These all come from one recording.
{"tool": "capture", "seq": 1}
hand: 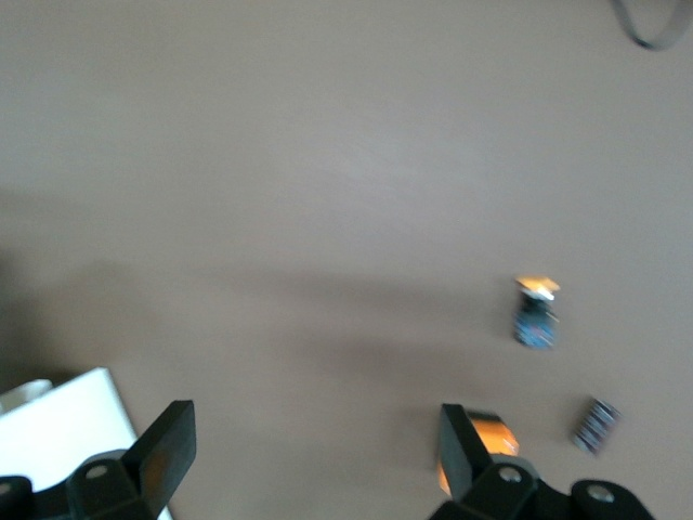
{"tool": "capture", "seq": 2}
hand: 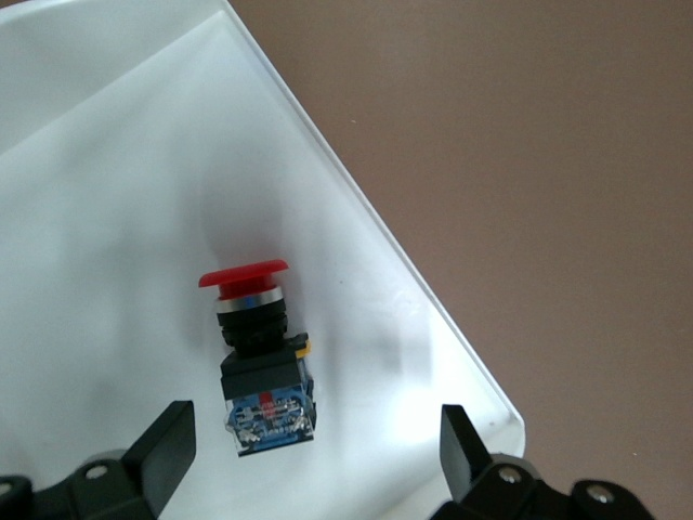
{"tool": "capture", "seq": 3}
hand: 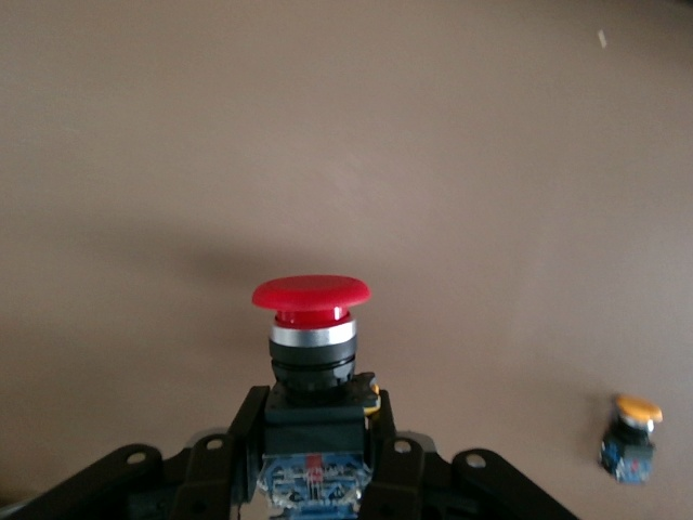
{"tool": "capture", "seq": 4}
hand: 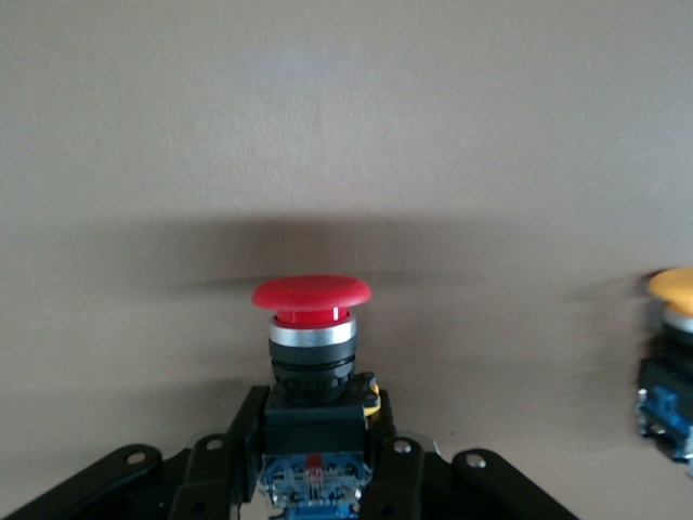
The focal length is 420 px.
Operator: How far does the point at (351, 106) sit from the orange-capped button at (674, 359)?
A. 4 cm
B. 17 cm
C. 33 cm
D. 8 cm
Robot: B
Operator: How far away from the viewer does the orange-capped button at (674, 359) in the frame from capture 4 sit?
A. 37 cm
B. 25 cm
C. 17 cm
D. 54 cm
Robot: C
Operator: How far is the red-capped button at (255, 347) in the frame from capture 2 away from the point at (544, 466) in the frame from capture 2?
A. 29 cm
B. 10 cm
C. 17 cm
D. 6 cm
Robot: A
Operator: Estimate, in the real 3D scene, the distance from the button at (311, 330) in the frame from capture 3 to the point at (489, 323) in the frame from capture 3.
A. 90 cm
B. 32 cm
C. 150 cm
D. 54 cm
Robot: B
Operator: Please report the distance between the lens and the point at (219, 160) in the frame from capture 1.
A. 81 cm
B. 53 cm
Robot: B
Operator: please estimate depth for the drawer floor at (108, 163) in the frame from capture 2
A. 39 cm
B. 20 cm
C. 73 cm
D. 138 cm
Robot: B
